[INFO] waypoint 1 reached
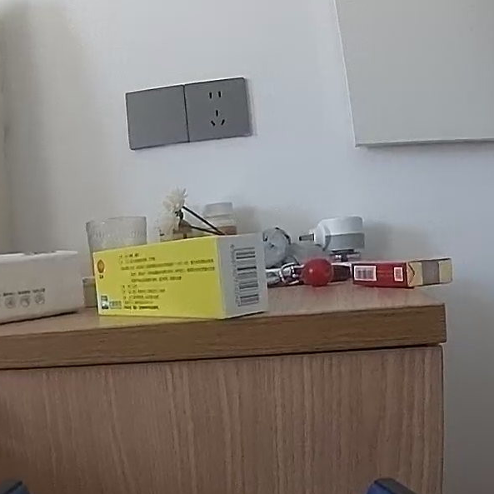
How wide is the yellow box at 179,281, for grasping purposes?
2.1 inches
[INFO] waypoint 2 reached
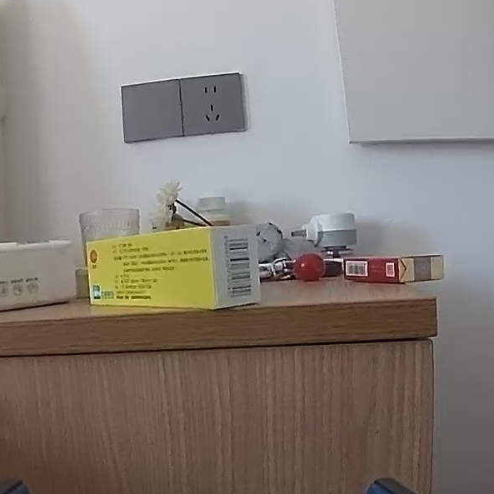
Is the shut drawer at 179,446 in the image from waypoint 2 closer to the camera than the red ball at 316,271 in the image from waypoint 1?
yes
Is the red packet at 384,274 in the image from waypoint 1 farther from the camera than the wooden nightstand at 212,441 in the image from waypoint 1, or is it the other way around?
the red packet
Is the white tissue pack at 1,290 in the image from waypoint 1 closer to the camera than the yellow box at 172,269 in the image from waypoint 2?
no
